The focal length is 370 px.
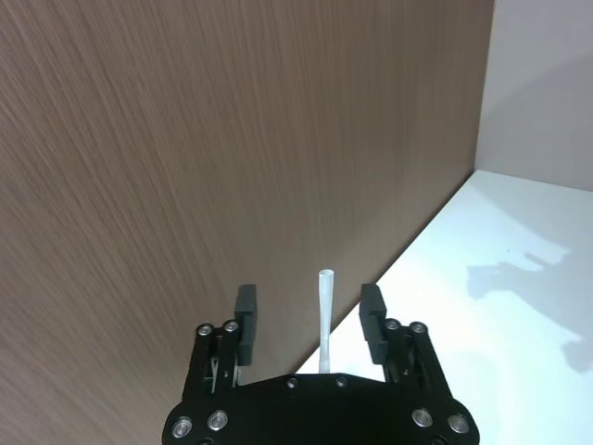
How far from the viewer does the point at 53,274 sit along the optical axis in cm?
19.4

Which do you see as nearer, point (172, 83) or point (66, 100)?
point (66, 100)

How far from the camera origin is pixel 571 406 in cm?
33.9

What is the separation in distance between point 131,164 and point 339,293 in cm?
30.0

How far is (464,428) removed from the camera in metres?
0.12

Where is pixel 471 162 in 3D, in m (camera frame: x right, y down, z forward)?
(0.322, -0.113, 0.665)

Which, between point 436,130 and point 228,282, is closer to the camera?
point 228,282

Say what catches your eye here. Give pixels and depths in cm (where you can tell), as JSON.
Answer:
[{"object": "straw", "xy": [326, 315]}, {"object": "bare white wall", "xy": [547, 83], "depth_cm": 54.8}]

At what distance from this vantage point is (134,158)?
0.682 feet

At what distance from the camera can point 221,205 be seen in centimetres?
26.6

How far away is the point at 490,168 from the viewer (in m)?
0.67

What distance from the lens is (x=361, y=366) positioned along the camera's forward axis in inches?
15.86

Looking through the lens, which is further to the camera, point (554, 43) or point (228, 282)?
point (554, 43)

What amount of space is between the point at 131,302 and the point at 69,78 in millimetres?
136

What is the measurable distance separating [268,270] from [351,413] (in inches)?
8.24

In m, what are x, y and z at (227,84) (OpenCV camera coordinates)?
(-0.044, -0.091, 0.238)

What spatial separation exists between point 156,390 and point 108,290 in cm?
10.1

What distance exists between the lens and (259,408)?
12.7cm
